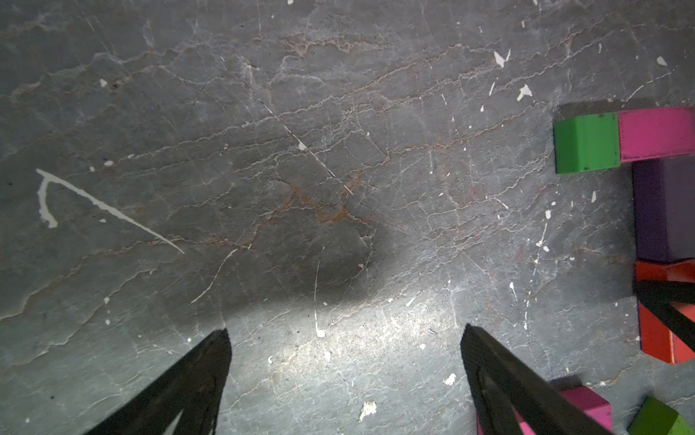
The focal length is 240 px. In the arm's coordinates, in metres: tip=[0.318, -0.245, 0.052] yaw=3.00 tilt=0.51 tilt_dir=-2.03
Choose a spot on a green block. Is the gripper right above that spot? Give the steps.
Green block: at (587, 136)
Going straight down, the gripper lands at: (334, 308)
Offset right in the image: about 0.146 m
Offset up in the image: about 0.088 m
Image right, in the arm's axes = (cos(yaw), sin(yaw)) = (cos(3.00), sin(3.00)) = (-0.990, 0.141)
Image up, in the arm's axes = (-sin(yaw), cos(yaw)) = (-0.141, -0.990)
Move = offset right * image right + offset up * image up = 0.146 * (-0.990, 0.141) + 0.088 * (-0.141, -0.990) = (-0.157, -0.067) m
New position = tip + move = (0.318, -0.245) + (-0.157, -0.067) = (0.161, -0.312) m
Length of the move = sqrt((-0.157)^2 + (-0.067)^2) = 0.171 m
Lined up (within 0.02 m)? 0.171 >= 0.02, so no
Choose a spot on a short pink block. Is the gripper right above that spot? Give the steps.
Short pink block: at (580, 396)
Going straight down, the gripper lands at: (334, 308)
Offset right in the image: about 0.156 m
Offset up in the image: about -0.061 m
Image right, in the arm's axes = (cos(yaw), sin(yaw)) = (cos(3.00), sin(3.00)) = (-0.990, 0.141)
Image up, in the arm's axes = (-sin(yaw), cos(yaw)) = (-0.141, -0.990)
Move = offset right * image right + offset up * image up = 0.156 * (-0.990, 0.141) + (-0.061) * (-0.141, -0.990) = (-0.146, 0.082) m
New position = tip + move = (0.318, -0.245) + (-0.146, 0.082) = (0.172, -0.163) m
Length of the move = sqrt((-0.146)^2 + 0.082^2) = 0.167 m
Lined up (within 0.02 m)? 0.167 >= 0.02, so no
